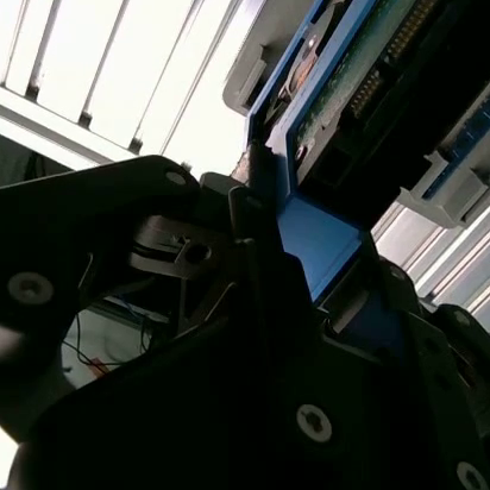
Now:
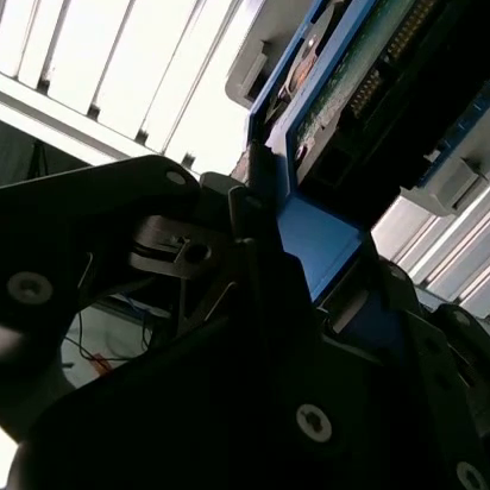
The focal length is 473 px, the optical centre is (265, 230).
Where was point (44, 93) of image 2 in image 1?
[33, 100]
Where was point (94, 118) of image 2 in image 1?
[86, 126]
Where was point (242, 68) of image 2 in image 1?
[240, 73]
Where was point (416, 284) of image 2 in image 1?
[421, 295]
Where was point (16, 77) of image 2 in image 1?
[3, 84]
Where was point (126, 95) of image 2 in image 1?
[119, 102]
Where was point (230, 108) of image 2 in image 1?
[227, 116]
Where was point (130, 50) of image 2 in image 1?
[123, 55]
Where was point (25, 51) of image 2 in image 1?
[13, 56]
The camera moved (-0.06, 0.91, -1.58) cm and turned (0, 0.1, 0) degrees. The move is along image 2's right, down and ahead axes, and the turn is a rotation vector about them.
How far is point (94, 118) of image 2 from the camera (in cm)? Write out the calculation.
Match in image 1: (86, 126)
Lens distortion: small
With the camera's turn undone = (86, 126) rotated by (0, -0.1, 0) degrees = (85, 126)
Disparity in x = 85 - 94 = -9 px, too small to triangulate
Depth ~ 35.7 cm
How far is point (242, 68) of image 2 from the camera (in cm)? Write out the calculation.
Match in image 1: (240, 73)
Lens distortion: small
With the camera's turn undone = (240, 73) rotated by (0, -0.1, 0) degrees = (239, 73)
Disparity in y = 73 - 68 = 5 px, too small to triangulate
Depth ~ 32.5 cm
